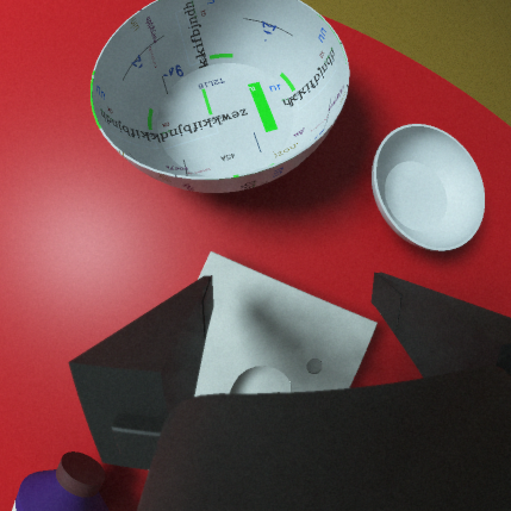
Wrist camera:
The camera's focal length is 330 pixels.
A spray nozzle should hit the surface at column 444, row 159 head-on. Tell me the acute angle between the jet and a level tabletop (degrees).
38
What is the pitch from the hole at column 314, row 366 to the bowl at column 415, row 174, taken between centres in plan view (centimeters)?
13.3
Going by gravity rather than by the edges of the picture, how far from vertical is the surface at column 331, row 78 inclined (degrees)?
13
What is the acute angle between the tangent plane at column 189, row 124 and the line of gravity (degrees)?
90
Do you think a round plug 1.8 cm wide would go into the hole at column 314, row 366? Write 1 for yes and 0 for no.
0
